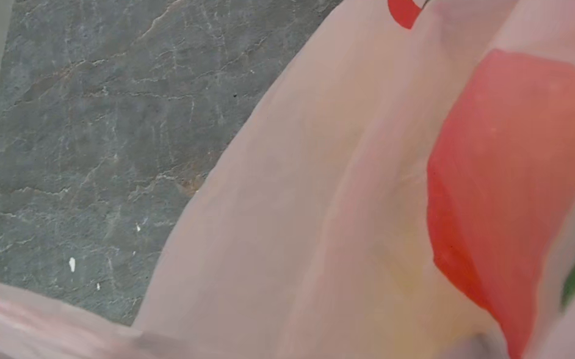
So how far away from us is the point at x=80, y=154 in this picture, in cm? about 35.7 cm
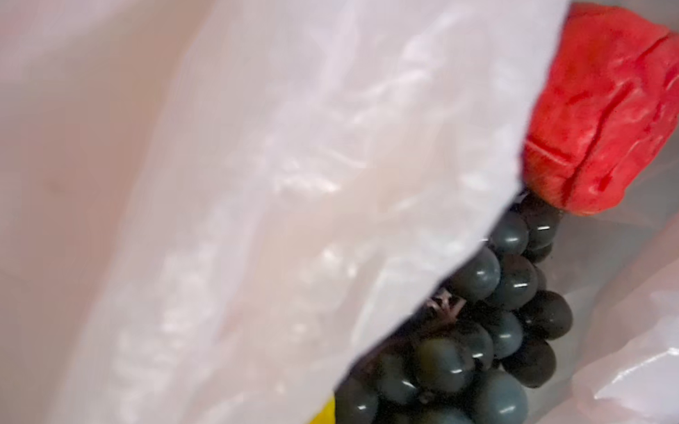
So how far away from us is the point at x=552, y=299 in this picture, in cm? about 19.4 cm
